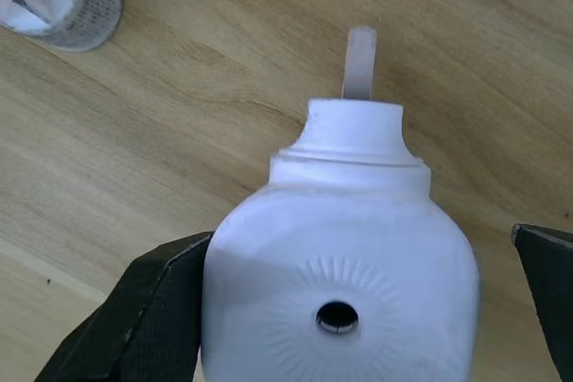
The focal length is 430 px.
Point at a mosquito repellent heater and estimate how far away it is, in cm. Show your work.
Position in the image: (338, 346)
Edges: (216, 233), (469, 245)
Apparent span = sqrt((469 - 216)**2 + (245 - 233)**2) = 253 px
Actual span ~ 5.0 cm
Distance = focal length * actual span / apparent span = 430 * 5.0 / 253 = 8.5 cm
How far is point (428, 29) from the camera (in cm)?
11.0
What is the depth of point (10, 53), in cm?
11.5
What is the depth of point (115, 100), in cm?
11.5
